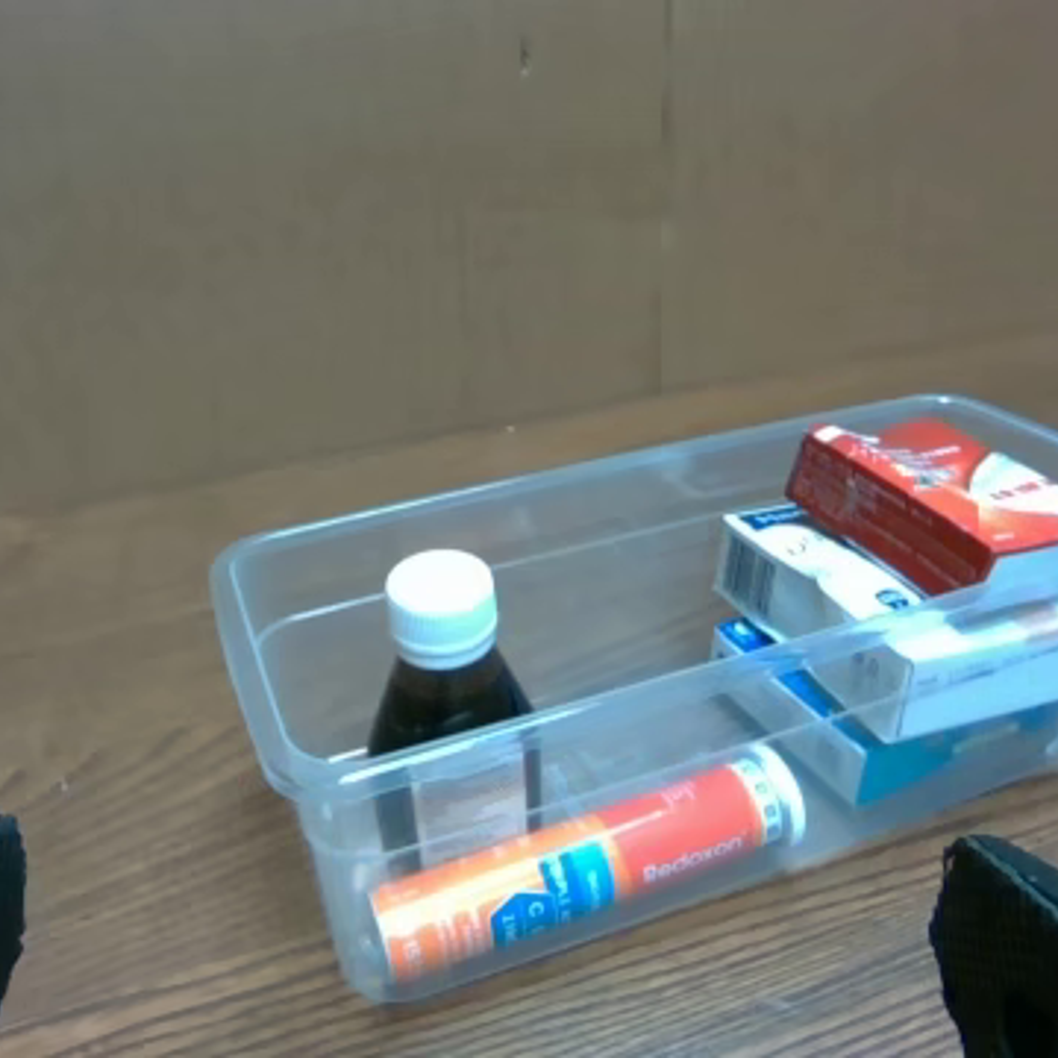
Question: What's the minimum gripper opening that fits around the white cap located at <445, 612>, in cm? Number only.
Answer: 2.8

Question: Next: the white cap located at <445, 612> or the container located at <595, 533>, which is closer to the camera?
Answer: white cap

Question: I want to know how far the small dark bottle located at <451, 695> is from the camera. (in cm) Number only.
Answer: 26.5

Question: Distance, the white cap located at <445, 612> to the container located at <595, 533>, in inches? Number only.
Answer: 5.1

